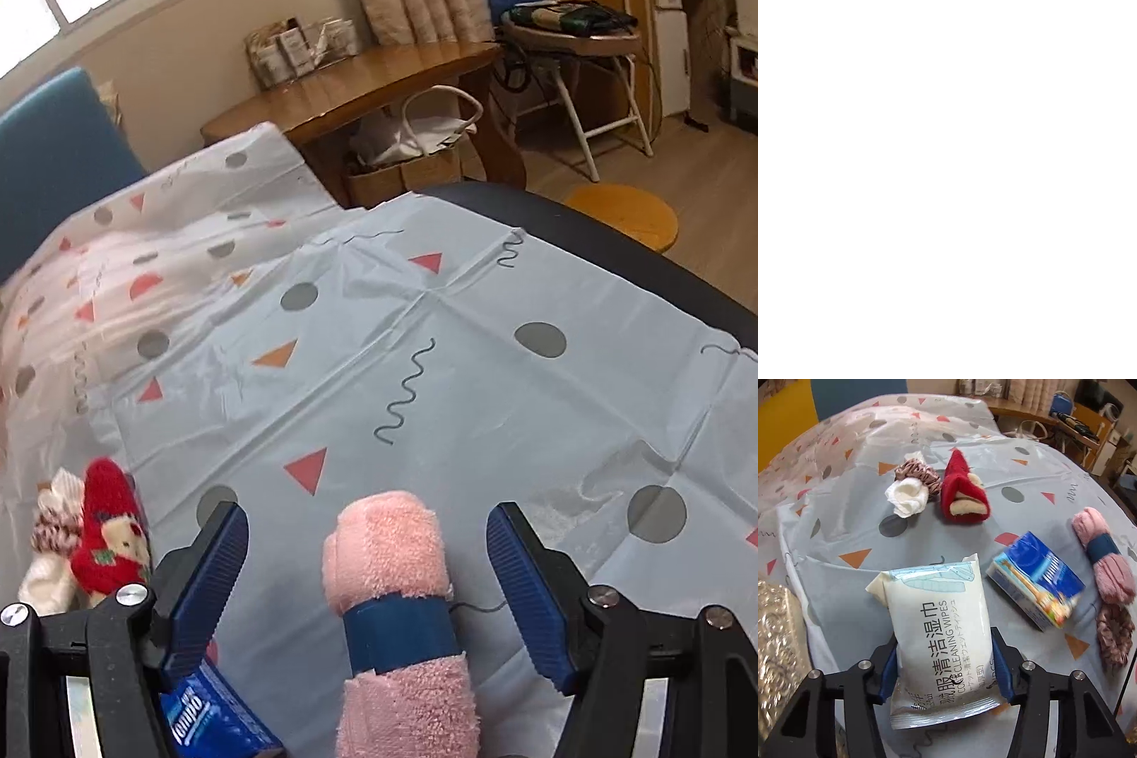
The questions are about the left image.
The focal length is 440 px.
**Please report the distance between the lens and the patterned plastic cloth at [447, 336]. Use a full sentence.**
The z-distance from the camera to the patterned plastic cloth at [447, 336] is 10.2 inches.

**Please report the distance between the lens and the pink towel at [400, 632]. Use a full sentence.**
The z-distance from the camera to the pink towel at [400, 632] is 5.4 inches.

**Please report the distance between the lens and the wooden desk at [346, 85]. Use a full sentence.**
The z-distance from the camera to the wooden desk at [346, 85] is 26.4 inches.

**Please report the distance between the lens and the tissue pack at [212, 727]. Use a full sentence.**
The z-distance from the camera to the tissue pack at [212, 727] is 5.2 inches.

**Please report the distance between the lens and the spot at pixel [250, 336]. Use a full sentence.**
The z-distance from the camera to the spot at pixel [250, 336] is 12.5 inches.

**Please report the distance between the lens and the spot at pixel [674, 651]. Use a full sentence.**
The z-distance from the camera to the spot at pixel [674, 651] is 2.2 inches.

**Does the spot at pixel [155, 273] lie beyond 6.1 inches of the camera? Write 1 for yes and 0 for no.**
1

